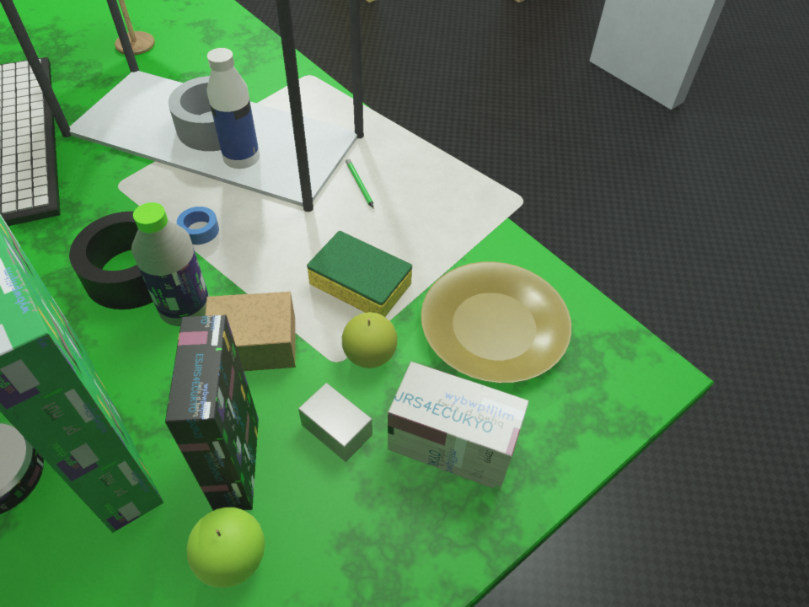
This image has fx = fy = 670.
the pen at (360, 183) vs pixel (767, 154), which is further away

pixel (767, 154)

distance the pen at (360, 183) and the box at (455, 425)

about 0.415 m

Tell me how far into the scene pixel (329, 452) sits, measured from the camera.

about 0.671 m

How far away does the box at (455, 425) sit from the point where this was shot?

about 0.606 m

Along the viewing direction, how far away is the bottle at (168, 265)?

about 0.682 m

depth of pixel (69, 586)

about 0.587 m

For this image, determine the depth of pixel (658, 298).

about 1.597 m

